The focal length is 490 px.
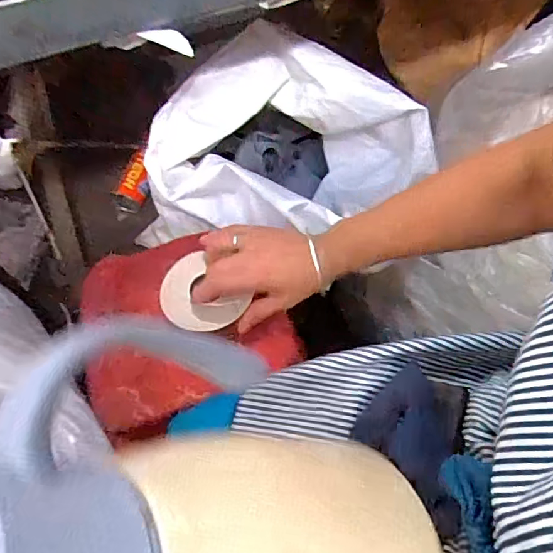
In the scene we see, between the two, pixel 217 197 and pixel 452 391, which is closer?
pixel 452 391

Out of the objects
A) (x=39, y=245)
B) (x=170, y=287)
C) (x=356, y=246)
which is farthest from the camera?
(x=39, y=245)

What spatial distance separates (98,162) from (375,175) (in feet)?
2.295

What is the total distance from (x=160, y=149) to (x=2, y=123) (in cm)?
96.8

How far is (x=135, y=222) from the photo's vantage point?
1.122 m

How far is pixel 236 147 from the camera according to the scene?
0.795 m

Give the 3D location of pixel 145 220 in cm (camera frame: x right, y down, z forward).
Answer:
(-29.3, -12.8, 111.9)

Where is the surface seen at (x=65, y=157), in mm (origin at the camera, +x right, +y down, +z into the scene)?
(-462, -262, 1100)

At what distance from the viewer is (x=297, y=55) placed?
0.617 m

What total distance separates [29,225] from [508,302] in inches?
37.20

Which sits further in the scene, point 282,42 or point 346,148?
point 346,148

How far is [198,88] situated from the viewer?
1.935ft

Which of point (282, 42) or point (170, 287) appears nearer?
point (170, 287)

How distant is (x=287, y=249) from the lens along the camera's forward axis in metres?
0.503

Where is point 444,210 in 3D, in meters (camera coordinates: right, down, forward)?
(0.150, -0.059, 0.430)

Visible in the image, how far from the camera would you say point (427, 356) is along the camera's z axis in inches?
17.54

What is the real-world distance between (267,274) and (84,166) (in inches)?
31.56

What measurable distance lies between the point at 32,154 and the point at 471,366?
101.8 centimetres

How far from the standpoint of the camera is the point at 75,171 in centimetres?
113.1

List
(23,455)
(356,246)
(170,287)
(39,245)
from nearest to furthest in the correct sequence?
(23,455), (356,246), (170,287), (39,245)

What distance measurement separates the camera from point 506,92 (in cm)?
64.7

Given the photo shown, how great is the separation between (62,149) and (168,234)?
332 mm

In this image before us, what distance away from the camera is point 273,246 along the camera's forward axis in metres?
0.504
